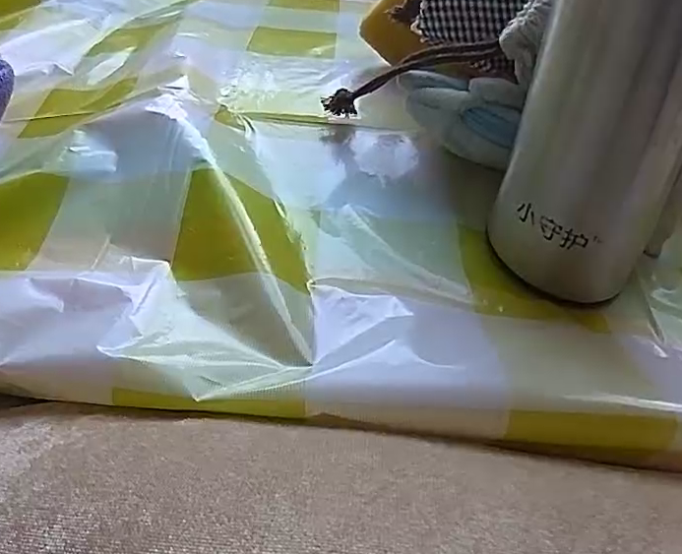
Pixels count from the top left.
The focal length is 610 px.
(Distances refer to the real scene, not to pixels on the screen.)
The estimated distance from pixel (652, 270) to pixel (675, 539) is 146 mm.
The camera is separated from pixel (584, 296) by 219 mm.
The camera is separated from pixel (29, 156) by 254 mm.
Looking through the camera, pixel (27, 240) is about 219 mm away.
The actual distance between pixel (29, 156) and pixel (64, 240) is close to 67 mm.
